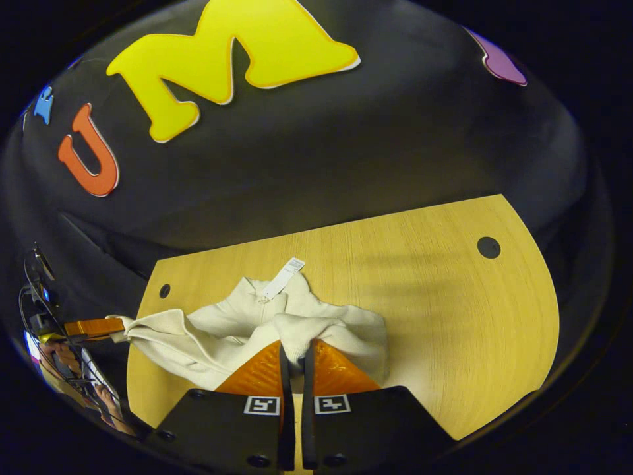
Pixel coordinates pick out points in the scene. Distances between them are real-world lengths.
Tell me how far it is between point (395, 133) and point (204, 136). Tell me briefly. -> About 30.9 centimetres, straight-line.
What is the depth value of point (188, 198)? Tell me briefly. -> It's roughly 39.8 centimetres from the lens.
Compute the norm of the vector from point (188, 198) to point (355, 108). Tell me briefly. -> Best guess: 38.9 centimetres.
